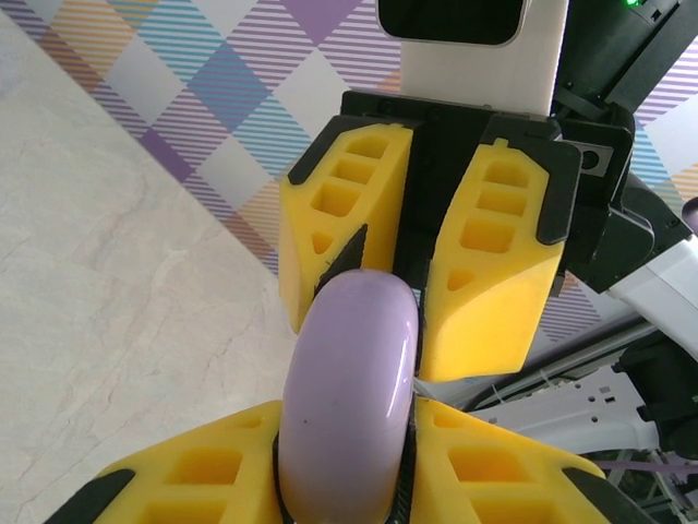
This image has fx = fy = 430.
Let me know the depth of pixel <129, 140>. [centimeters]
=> 56.2 centimeters
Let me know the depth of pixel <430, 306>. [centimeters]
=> 8.1 centimeters
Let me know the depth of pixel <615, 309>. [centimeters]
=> 69.5 centimeters
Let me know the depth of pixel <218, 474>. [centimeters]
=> 6.8 centimeters
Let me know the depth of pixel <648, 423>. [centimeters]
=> 35.2 centimeters
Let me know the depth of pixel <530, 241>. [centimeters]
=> 8.8 centimeters
